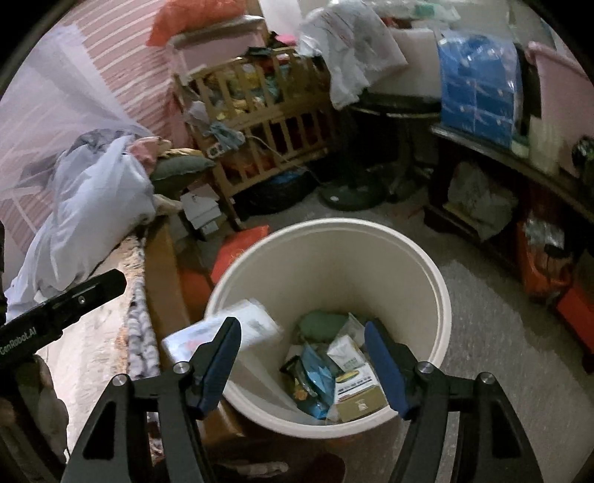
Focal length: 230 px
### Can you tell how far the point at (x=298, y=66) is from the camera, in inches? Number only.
31.2

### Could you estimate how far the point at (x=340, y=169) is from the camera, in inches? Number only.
47.2

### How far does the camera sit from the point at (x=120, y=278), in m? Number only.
0.123

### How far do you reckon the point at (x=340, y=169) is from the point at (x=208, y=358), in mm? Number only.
1280

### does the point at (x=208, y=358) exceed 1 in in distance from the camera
yep

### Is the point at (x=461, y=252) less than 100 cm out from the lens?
yep

